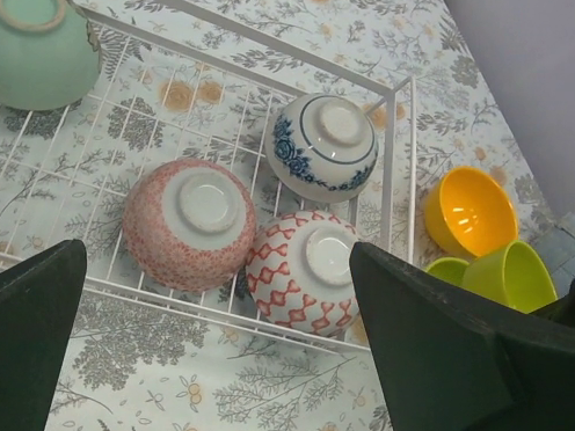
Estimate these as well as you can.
<question>Would rotating the camera to the left push the plain pale green bowl seen at [30, 51] further from the centre of view?</question>
<answer>No.</answer>
<question>Sweeping sideways from the photo's centre, which direction gets you to the plain pale green bowl seen at [30, 51] before you hit the edge, left or right?</question>
<answer>Left.</answer>
